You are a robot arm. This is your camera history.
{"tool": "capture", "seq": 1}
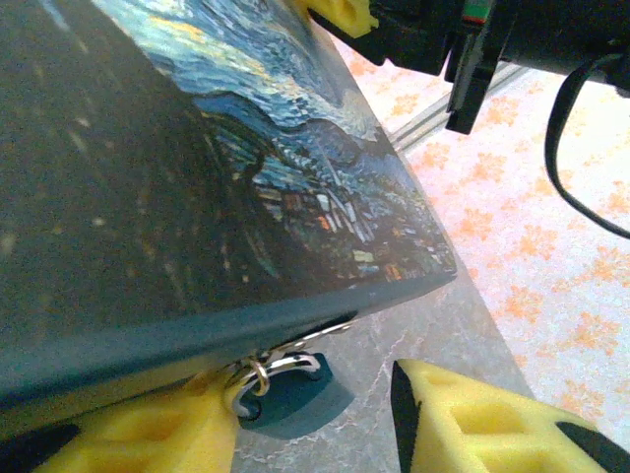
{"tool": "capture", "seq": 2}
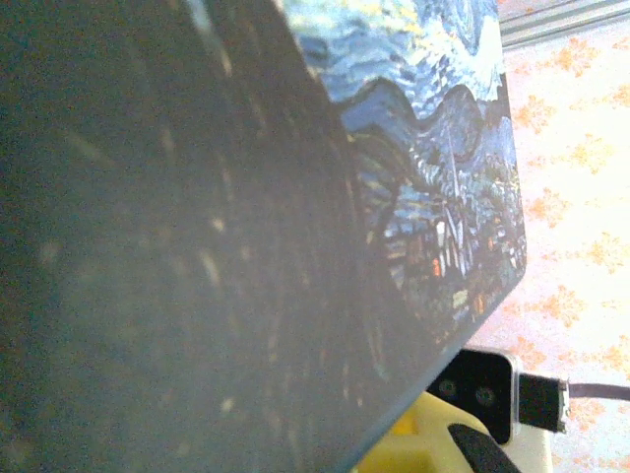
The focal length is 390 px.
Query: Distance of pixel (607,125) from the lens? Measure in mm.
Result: 543 millimeters
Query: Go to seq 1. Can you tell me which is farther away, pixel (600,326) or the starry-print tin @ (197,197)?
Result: Pixel (600,326)
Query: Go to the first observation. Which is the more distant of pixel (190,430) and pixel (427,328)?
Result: Pixel (427,328)
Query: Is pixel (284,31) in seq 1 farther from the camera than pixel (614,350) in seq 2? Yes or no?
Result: No
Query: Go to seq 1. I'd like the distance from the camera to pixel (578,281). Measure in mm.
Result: 540 millimeters
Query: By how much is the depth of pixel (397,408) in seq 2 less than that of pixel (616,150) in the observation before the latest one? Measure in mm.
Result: 468 millimeters
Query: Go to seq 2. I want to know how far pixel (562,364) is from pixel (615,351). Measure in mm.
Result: 67 millimeters
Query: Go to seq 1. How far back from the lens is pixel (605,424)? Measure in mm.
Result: 502 millimeters
